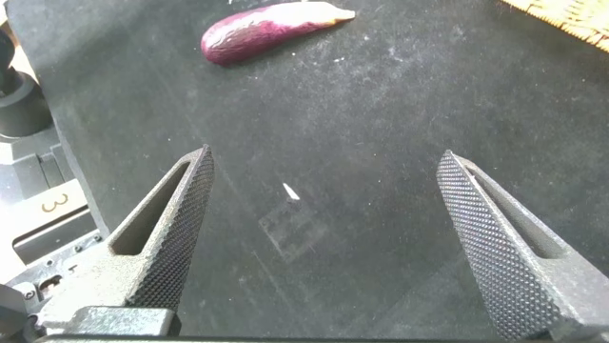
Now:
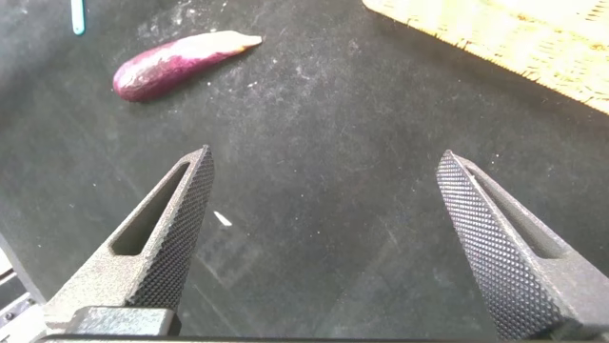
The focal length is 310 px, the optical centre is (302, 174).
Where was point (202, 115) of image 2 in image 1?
[283, 85]
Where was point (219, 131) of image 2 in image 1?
[298, 103]
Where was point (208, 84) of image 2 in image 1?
[293, 54]
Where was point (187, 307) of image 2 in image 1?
[244, 272]
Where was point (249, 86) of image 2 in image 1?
[336, 61]
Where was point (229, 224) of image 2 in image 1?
[297, 198]
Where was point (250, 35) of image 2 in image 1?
[344, 9]
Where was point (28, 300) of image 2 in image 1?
[94, 237]
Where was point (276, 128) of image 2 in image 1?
[359, 107]
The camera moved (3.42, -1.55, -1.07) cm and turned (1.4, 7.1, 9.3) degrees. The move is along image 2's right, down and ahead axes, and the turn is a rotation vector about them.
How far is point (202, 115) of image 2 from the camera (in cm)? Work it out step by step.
Same point in image 1: (283, 85)
Lens distortion: small
Corrected for the turn = (283, 85) rotated by (-1.4, -7.1, -9.3) degrees = (231, 99)
Parallax in x = 231 - 202 = 29 px
Pixels from centre = 231 - 302 = -71 px
Depth = (focal length * move right - pixels from centre * move ahead) / parallax = (310 * 3.42 - (-71) * (-1.07)) / 29 = (1060.2 - 75.97) / 29 = 984.23 / 29 = 33.9 cm
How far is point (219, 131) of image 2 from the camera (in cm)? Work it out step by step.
Same point in image 1: (298, 103)
Lens distortion: small
Corrected for the turn = (298, 103) rotated by (-1.4, -7.1, -9.3) degrees = (249, 115)
Parallax in x = 249 - 219 = 30 px
Pixels from centre = 249 - 302 = -53 px
Depth = (focal length * move right - pixels from centre * move ahead) / parallax = (310 * 3.42 - (-53) * (-1.07)) / 30 = (1060.2 - 56.71) / 30 = 1003.49 / 30 = 33.4 cm
